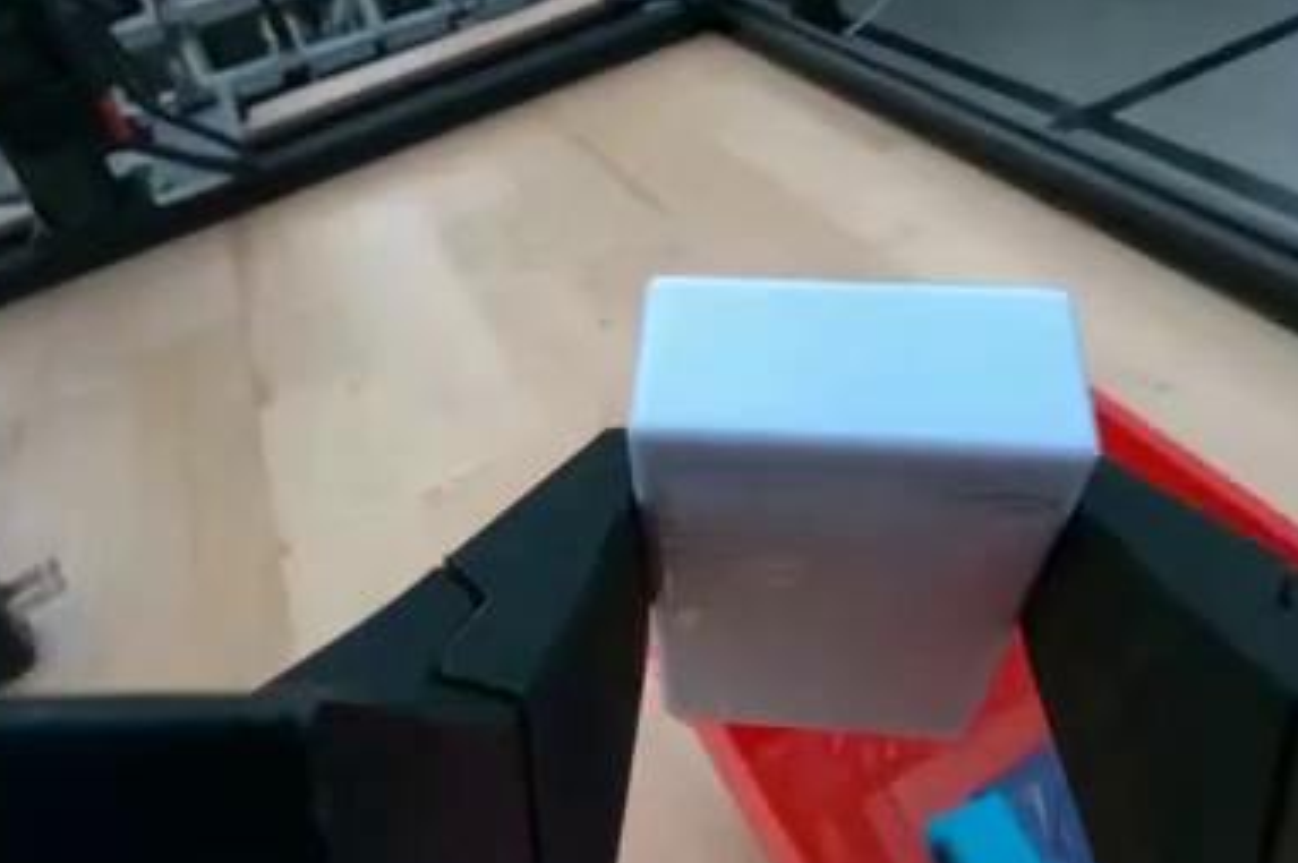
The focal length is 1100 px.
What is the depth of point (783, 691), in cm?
11.2
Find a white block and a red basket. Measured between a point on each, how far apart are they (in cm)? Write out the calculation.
White block: at (861, 412), depth ≈ 8.0 cm
Red basket: at (844, 793), depth ≈ 22.2 cm
Offset across the image ≈ 9.5 cm
Depth offset = 22.2 - 8.0 = 14.2 cm
Straight-line distance = sqrt(offset across the image^2 + depth offset^2) = sqrt(9.5^2 + 14.2^2) = 17.1 cm
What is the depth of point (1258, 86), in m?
2.218
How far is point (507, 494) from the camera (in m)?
0.350
